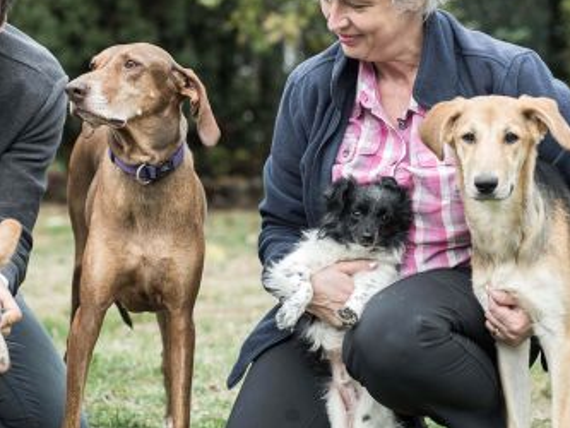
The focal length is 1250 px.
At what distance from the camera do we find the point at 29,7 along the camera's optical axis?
10273 mm

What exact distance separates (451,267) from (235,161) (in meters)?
7.38

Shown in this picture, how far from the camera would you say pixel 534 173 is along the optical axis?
3.78 metres

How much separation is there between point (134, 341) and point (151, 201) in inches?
91.4

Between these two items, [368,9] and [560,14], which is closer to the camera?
[368,9]

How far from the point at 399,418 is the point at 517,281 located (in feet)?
2.36

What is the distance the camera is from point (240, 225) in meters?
10.3

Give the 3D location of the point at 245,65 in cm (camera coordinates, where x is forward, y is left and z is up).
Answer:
(1100, 35, 130)

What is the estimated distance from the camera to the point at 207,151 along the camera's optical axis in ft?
35.8

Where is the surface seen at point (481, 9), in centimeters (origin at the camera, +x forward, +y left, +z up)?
(1081, -169, 175)

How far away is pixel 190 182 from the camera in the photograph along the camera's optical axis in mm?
4223

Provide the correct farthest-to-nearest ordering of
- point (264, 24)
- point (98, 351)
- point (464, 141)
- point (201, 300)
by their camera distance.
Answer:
point (264, 24) → point (201, 300) → point (98, 351) → point (464, 141)

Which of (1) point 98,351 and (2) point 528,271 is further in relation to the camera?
(1) point 98,351

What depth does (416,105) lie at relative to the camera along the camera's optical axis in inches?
156

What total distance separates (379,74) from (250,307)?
3193 mm

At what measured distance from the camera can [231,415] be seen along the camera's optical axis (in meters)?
4.22

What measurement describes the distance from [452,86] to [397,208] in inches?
16.5

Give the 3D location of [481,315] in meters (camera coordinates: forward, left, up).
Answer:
(3.88, -0.61, -0.32)

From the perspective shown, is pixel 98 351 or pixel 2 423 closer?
pixel 2 423

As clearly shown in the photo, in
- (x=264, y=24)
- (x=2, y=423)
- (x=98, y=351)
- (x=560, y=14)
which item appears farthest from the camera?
(x=560, y=14)

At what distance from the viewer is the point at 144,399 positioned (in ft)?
17.4

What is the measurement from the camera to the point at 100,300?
406cm

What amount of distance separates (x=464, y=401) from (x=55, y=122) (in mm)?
1662
